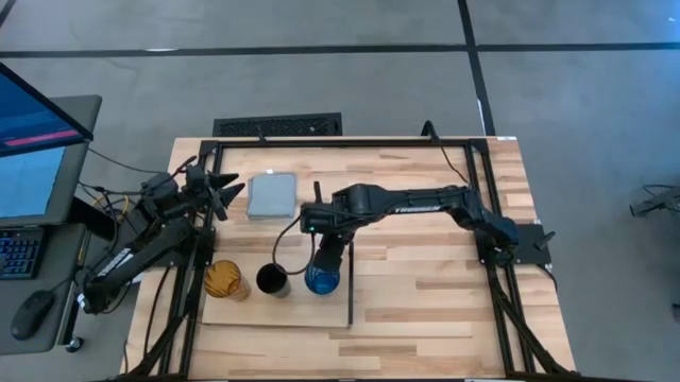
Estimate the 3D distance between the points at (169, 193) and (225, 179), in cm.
17.3
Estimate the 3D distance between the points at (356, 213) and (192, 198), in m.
0.43
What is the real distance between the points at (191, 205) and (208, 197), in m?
0.04
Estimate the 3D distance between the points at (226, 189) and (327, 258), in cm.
31.4
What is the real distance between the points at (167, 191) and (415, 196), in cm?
53.0
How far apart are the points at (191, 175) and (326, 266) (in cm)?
37.9
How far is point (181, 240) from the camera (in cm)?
89.7
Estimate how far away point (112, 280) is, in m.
0.85
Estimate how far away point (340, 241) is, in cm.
77.9
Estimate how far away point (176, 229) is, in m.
0.91
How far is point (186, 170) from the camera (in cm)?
81.9
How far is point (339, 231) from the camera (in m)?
0.74
